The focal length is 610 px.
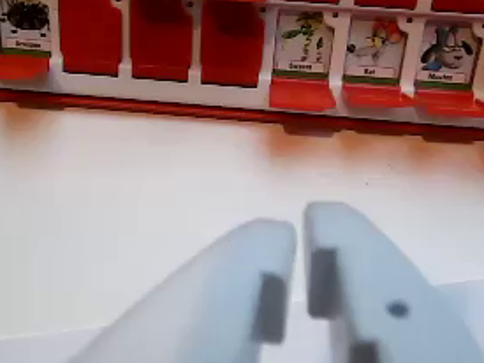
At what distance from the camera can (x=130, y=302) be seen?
0.257m

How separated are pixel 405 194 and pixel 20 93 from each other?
0.185m

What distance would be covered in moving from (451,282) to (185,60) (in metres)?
0.150

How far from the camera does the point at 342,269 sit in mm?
88

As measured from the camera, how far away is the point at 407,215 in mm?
272

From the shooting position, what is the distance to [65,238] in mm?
267

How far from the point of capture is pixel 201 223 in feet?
0.887

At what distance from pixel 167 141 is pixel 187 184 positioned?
2.3 centimetres

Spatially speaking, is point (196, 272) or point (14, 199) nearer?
point (196, 272)

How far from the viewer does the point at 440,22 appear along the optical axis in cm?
26.1

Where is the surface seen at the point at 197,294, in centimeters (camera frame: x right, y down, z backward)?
(-0.6, 1.5, -8.3)

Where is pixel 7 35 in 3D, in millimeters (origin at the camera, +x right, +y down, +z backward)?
(-107, -67, -277)

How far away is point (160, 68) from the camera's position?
271 millimetres

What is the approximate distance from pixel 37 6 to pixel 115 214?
0.099 meters

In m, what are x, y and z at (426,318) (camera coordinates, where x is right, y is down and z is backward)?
(0.023, 0.017, -0.077)

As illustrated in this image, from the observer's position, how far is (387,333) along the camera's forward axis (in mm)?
75

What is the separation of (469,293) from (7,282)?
0.194m

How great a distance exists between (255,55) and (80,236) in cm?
11.1

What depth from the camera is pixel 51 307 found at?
0.839 feet

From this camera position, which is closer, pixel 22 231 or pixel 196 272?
pixel 196 272
